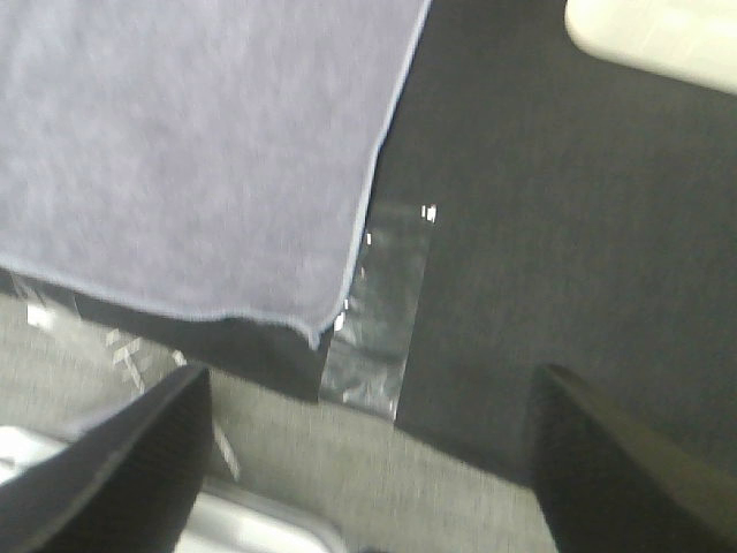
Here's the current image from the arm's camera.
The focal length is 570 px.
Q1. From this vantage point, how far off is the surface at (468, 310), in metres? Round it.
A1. Approx. 0.33 metres

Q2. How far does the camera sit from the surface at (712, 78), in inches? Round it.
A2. Approx. 14 inches

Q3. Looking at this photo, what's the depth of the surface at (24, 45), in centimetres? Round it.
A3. Approx. 40 centimetres

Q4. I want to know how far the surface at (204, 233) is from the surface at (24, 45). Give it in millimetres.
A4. Approx. 198 millimetres

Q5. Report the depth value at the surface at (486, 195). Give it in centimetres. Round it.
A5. Approx. 35 centimetres

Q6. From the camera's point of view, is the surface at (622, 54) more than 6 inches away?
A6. Yes

